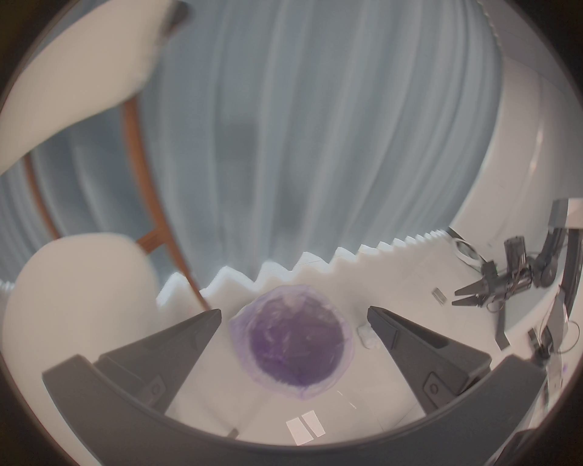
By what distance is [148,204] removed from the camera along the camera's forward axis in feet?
0.637

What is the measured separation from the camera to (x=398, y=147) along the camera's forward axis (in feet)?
1.633

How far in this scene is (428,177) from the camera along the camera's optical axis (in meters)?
0.675

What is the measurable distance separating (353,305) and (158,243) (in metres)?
0.715

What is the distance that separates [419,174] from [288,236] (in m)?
0.725

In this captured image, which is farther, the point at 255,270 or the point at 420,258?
the point at 420,258

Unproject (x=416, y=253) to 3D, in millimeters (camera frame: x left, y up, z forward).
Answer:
(-983, -153, 1033)

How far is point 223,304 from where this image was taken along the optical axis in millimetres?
535

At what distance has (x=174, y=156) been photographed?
249 millimetres

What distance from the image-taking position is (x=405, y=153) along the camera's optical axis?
0.500 meters

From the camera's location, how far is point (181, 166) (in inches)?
10.85

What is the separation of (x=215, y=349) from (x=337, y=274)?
2.027 feet

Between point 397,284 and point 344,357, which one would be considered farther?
point 397,284

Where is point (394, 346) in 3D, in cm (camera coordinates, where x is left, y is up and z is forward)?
(-5.0, -5.5, 5.8)

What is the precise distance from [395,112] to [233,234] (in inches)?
25.30

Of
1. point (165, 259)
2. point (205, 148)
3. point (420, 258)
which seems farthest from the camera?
point (420, 258)

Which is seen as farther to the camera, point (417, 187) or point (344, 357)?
point (417, 187)

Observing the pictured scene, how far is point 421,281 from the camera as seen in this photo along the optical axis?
31.85 inches

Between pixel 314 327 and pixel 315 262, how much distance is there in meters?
0.447

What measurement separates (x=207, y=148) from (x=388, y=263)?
106.2cm

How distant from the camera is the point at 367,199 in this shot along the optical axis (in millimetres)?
668

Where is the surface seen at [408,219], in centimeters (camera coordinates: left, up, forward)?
(-76.0, 9.4, 87.8)

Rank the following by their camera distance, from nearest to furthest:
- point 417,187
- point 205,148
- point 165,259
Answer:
point 205,148 < point 165,259 < point 417,187
